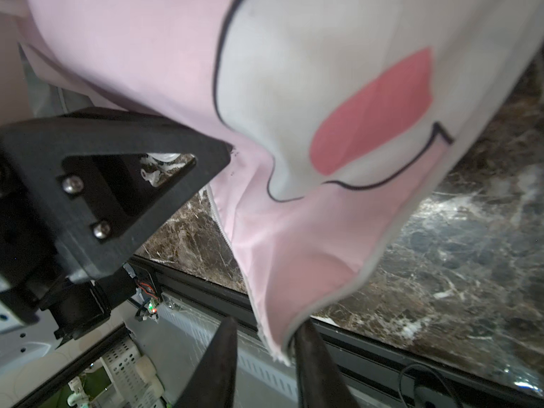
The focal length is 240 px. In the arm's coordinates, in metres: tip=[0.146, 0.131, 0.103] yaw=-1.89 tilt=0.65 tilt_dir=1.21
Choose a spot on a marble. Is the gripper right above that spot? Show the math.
Marble: at (483, 293)
Where the gripper would land: (265, 330)
Error right in the image ≈ 0.076 m
Error up in the image ≈ -0.016 m (measured in the arm's xy plane; from this camera angle, the point appears above the landing spot)
Image right, in the arm's axes = (cos(yaw), sin(yaw)) = (cos(-1.89), sin(-1.89)) = (-0.314, -0.949)
Image up, in the arm's axes = (-sin(yaw), cos(yaw)) = (0.949, -0.314)
Move = error right × image right + error up × image up = 0.076 × (-0.314, -0.949) + (-0.016) × (0.949, -0.314) = (-0.039, -0.067) m
Target = tip + move = (0.146, 0.131) + (-0.039, -0.067) = (0.107, 0.064) m
Distance to move = √((-0.039)² + (-0.067)²) = 0.078 m
Lined up (within 0.02 m)? 0.078 ≥ 0.02, so no
